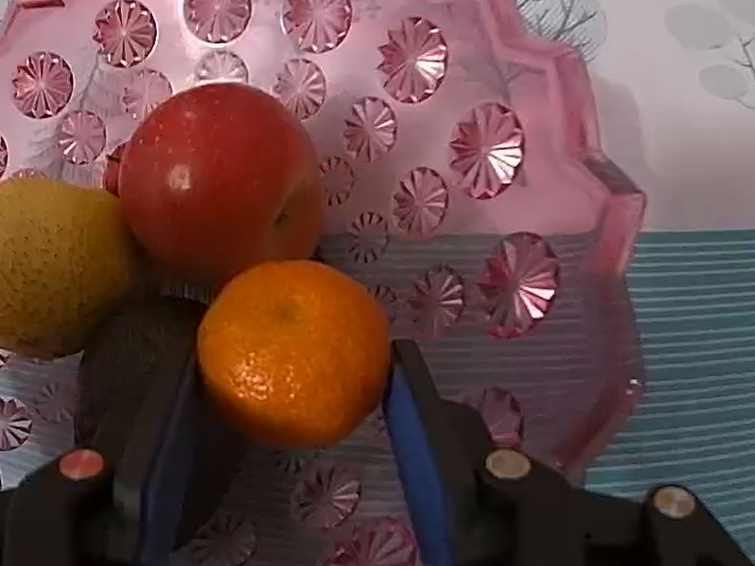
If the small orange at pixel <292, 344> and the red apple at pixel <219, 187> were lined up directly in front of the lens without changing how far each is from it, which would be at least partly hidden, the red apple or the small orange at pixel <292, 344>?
the red apple
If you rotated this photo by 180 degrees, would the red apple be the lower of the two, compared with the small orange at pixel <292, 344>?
yes
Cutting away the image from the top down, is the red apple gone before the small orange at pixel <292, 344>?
yes
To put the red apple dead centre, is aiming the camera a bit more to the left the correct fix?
yes
